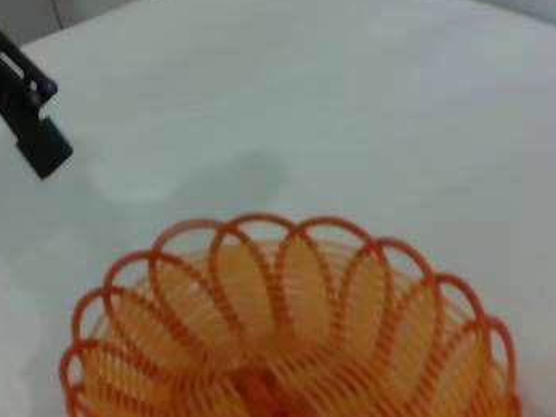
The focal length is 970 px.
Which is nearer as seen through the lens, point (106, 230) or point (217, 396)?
point (217, 396)

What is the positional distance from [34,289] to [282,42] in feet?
0.911

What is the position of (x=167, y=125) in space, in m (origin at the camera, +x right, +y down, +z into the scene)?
(-0.067, -0.050, 0.585)

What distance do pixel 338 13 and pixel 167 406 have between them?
1.333 feet

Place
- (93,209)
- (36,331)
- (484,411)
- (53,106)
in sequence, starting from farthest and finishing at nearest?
(53,106), (93,209), (36,331), (484,411)

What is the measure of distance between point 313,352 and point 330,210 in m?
0.133

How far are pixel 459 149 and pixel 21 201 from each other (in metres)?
0.240

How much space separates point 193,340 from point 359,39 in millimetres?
330

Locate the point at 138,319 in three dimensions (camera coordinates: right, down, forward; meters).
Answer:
(-0.053, 0.042, 0.364)

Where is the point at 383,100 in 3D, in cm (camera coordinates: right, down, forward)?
(6.1, -6.3, 56.8)

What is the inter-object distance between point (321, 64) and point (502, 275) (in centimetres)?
24.5

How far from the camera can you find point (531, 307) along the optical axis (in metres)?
0.401

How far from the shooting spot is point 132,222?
50.1 cm

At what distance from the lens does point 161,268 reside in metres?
0.377

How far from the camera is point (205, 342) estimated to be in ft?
1.213

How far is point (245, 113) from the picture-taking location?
584mm

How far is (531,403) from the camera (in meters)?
0.357

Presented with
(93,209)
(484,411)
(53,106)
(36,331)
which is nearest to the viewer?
(484,411)

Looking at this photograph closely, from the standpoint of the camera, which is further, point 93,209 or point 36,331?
point 93,209

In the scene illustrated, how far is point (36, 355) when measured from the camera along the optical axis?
0.422m

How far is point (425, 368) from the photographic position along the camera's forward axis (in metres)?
0.329

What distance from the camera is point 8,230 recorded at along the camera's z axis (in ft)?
1.681

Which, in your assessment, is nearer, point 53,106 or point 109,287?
point 109,287
